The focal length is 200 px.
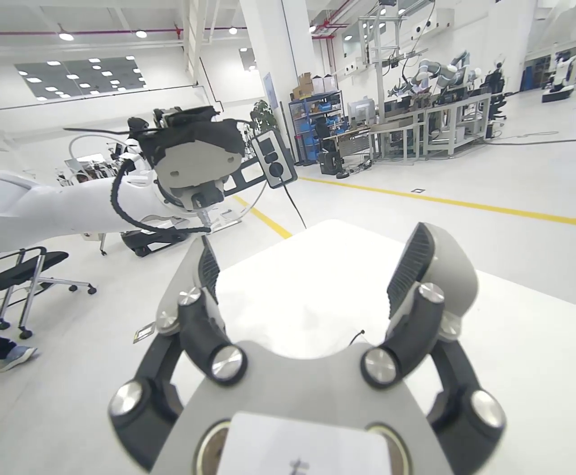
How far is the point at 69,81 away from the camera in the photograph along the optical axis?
16.304ft

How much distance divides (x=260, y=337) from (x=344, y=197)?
8.467ft

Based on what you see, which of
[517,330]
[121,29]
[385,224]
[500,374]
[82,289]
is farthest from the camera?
[121,29]

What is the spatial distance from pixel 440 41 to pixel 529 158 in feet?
12.909

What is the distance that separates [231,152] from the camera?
151mm

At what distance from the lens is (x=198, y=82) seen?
19.832 ft

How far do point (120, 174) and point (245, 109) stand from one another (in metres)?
7.390

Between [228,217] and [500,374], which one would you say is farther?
[228,217]

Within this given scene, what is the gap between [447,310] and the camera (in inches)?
2.83

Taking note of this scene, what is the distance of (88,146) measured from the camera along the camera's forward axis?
4.932 metres

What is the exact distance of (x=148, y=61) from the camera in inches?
219.41

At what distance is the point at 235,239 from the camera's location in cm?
239.4

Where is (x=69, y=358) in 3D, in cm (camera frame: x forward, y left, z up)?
(143.4, 170.1, -98.3)

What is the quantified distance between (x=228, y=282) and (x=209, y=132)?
50.3 centimetres

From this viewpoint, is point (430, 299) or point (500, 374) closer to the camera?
point (430, 299)

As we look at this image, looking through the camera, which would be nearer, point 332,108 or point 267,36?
point 267,36

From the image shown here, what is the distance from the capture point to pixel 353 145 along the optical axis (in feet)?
13.293

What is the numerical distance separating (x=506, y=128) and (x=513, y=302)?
5.250 m

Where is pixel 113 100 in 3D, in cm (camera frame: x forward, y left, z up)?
(529.2, 505.2, 319.7)

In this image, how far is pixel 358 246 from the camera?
581mm

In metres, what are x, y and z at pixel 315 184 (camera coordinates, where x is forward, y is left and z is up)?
(3.699, -0.180, 0.698)

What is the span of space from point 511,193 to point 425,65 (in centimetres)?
213.6

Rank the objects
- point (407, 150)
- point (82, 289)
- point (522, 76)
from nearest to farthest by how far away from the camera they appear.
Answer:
1. point (82, 289)
2. point (407, 150)
3. point (522, 76)
